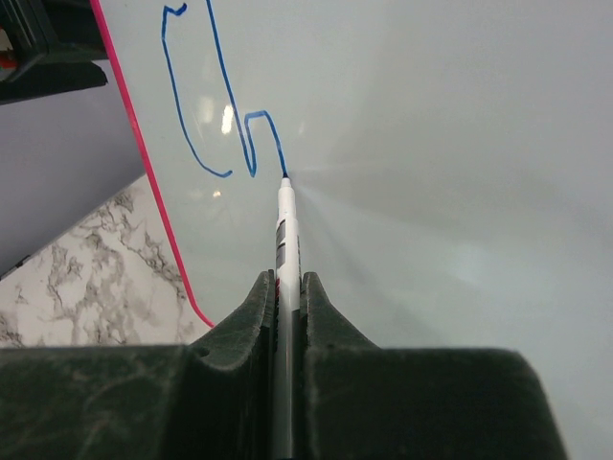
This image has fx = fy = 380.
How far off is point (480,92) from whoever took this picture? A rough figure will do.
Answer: 0.13 m
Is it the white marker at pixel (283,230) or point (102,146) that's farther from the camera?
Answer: point (102,146)
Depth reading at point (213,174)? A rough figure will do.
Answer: 0.22 m
